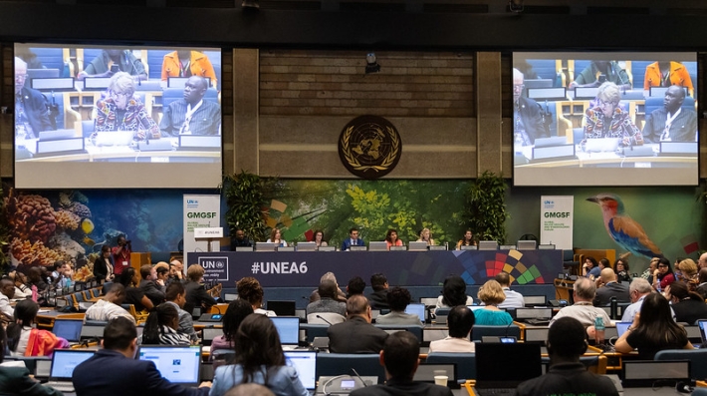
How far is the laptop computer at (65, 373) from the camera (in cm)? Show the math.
Edges: (86, 350), (64, 395)
True size ≈ 34.0 cm
Apparent size = sqrt((86 - 64)^2 + (395 - 350)^2) = 50 px
Focal length ≈ 810 px
Distance from the camera = focal length * true size / apparent size = 810 * 34.0 / 50 = 550.8 cm
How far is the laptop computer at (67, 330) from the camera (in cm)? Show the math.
Edges: (52, 330), (81, 330)
True size ≈ 26.9 cm
Apparent size = 81 - 52 = 29 px
Distance from the camera = focal length * true size / apparent size = 810 * 26.9 / 29 = 751.3 cm
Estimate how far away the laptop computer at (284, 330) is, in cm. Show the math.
Edges: (269, 318), (298, 318)
True size ≈ 24.2 cm
Apparent size = 298 - 269 = 29 px
Distance from the camera = focal length * true size / apparent size = 810 * 24.2 / 29 = 675.9 cm
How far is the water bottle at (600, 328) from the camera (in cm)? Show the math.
Edges: (599, 316), (599, 344)
True size ≈ 23.1 cm
Apparent size = 344 - 316 = 28 px
Distance from the camera = focal length * true size / apparent size = 810 * 23.1 / 28 = 668.2 cm
